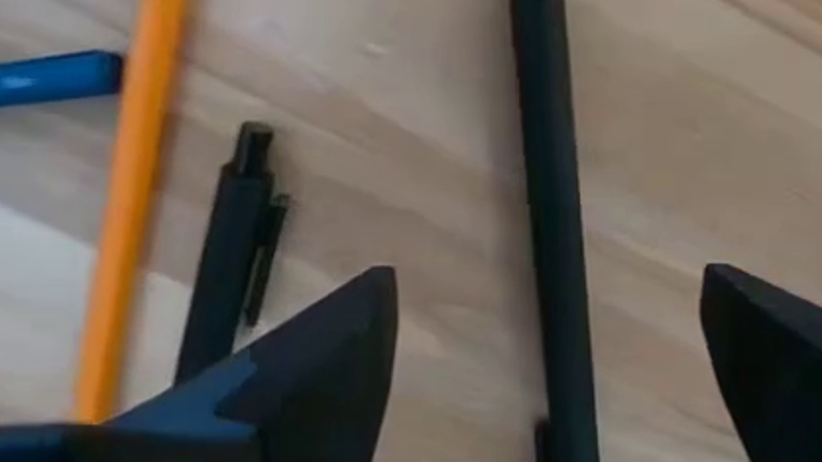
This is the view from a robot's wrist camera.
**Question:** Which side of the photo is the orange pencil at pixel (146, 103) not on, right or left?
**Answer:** Right.

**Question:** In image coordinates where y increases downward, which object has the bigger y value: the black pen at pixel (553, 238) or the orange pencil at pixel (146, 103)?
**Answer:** The black pen.

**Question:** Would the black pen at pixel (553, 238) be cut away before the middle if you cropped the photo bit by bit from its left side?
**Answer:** No.

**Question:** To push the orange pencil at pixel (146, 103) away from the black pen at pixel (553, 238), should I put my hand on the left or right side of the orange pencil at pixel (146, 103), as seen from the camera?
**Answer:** Right.

